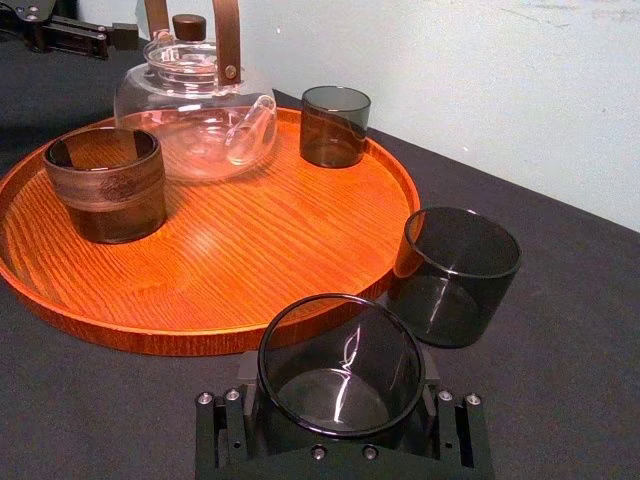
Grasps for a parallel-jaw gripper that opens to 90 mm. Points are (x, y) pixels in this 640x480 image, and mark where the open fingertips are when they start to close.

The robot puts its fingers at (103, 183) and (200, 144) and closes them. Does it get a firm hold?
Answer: No

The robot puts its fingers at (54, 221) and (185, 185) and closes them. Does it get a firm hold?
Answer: Yes

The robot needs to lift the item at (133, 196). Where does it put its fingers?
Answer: [[40, 200], [179, 175]]

